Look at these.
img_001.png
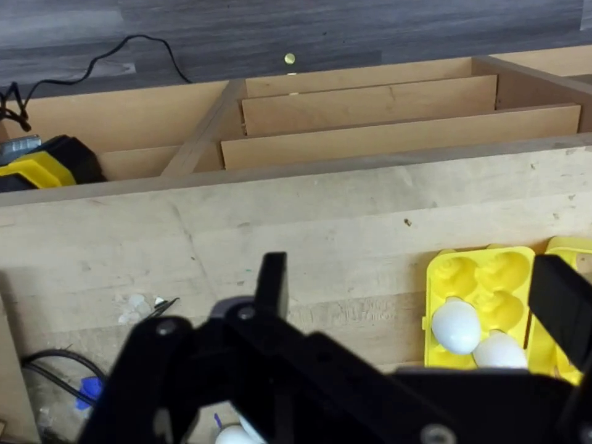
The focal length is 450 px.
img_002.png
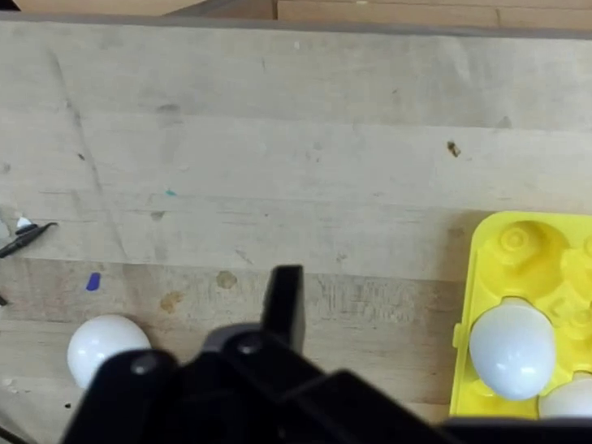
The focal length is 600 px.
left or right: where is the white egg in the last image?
right
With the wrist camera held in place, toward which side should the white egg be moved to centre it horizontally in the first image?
left
